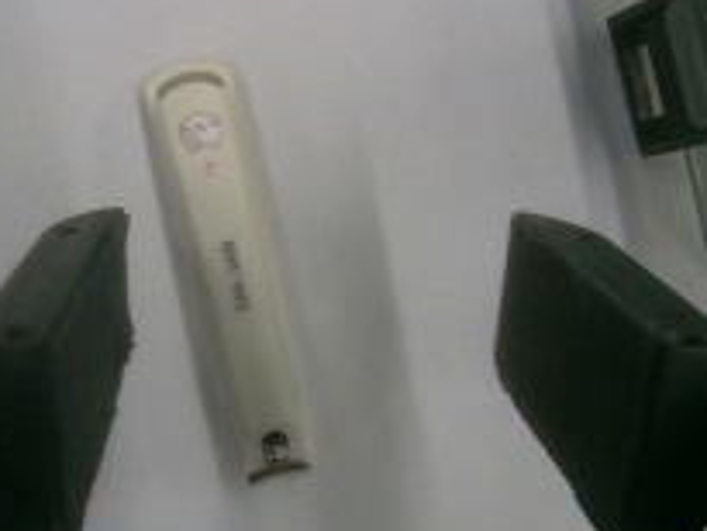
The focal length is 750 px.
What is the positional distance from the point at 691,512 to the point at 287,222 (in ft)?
0.250

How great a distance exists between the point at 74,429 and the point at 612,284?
0.056 metres

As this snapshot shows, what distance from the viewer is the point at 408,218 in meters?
0.138

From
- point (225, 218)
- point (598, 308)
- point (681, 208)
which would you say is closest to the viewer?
point (598, 308)

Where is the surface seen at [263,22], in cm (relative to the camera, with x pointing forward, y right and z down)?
(13.1, -1.6, -4.3)

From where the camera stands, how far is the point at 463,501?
14.3cm

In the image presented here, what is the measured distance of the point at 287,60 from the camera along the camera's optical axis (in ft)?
0.433

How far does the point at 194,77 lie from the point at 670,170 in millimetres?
91

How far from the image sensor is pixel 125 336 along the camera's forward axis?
0.106 metres

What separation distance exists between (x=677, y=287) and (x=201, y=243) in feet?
0.296

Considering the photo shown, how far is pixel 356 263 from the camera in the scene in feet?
0.446

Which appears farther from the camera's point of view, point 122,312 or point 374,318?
point 374,318

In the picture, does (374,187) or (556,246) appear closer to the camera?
(556,246)

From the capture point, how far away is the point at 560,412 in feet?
0.295

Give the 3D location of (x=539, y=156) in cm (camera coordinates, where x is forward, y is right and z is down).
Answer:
(14.4, 3.4, -2.0)

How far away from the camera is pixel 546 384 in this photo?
0.092 m

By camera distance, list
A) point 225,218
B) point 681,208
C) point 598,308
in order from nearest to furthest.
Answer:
point 598,308
point 225,218
point 681,208

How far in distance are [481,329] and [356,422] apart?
28 mm

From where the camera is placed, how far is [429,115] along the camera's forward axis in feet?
0.454

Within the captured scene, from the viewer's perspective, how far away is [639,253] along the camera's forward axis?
149 millimetres

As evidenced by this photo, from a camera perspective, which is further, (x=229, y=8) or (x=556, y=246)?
(x=229, y=8)

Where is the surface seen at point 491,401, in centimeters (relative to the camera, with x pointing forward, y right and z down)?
(14.3, 2.4, 2.4)

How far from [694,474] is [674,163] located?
8.7 centimetres
